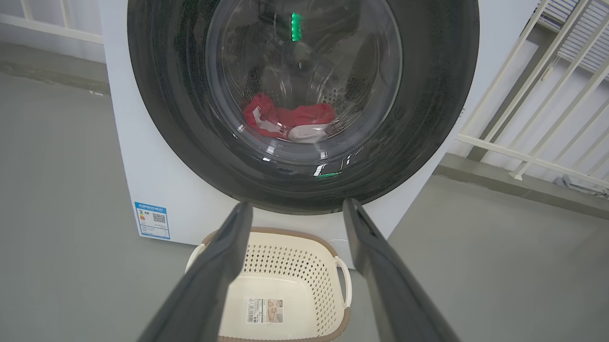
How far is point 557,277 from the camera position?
83.2 cm

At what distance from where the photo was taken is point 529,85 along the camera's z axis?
46.84 inches

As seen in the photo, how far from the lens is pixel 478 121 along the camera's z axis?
133.0 centimetres

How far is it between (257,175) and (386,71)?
273 millimetres

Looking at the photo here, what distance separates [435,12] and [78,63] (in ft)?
5.04

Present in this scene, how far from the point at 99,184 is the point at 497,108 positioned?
6.041ft

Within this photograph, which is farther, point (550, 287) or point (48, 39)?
point (48, 39)

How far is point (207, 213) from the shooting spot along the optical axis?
498 mm

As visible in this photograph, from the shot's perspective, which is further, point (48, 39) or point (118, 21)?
point (48, 39)

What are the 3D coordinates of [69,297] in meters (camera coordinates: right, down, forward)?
(-0.444, 0.239, 0.416)

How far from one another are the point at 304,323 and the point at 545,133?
1625mm

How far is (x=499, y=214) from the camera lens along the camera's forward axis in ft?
3.65

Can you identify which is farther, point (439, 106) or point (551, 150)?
point (551, 150)

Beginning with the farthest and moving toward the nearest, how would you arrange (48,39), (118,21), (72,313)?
(48,39)
(72,313)
(118,21)

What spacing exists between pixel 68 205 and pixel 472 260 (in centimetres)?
122.2

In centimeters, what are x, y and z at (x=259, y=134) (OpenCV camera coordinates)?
(-9.0, -7.1, 45.9)

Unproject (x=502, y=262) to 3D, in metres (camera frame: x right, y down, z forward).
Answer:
(0.710, 0.331, 0.827)

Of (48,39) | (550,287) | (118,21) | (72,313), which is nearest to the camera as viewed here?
(118,21)

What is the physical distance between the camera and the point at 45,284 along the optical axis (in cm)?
42.0

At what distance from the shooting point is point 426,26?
0.969 ft

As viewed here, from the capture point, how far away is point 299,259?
1.809 ft

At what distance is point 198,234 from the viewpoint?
534mm

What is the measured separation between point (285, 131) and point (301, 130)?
35 millimetres
